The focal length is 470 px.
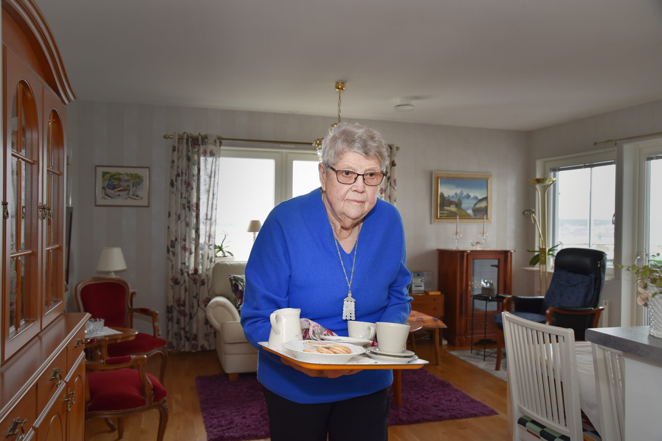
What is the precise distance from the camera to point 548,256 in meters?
5.86

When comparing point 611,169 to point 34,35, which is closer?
point 34,35

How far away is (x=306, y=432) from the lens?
4.12 feet

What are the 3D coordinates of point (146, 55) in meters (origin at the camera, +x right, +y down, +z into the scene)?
(-1.34, -1.20, 3.43)

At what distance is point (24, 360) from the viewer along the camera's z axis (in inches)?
56.6

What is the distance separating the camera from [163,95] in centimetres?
454

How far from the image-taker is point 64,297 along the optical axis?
2359 millimetres

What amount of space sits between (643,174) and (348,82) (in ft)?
10.2

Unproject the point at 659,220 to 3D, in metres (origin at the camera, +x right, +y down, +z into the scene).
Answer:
(3.17, 0.00, 4.57)

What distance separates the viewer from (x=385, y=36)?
3037 mm

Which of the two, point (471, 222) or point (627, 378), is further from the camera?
point (471, 222)

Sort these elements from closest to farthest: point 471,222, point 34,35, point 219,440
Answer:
point 34,35
point 219,440
point 471,222

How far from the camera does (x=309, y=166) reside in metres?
5.46

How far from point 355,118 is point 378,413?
454 centimetres

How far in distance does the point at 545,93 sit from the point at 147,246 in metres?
4.15

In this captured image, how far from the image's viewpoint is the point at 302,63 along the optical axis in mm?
3590

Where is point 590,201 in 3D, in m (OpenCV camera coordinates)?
(2.92, -0.21, 5.34)

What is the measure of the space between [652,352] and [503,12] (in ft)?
7.00

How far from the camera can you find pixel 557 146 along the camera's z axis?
5.71m

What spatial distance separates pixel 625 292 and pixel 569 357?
3.68 meters

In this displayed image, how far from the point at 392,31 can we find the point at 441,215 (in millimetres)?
3226

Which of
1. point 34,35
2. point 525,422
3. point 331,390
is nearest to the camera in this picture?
point 331,390

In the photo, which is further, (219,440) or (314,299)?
(219,440)
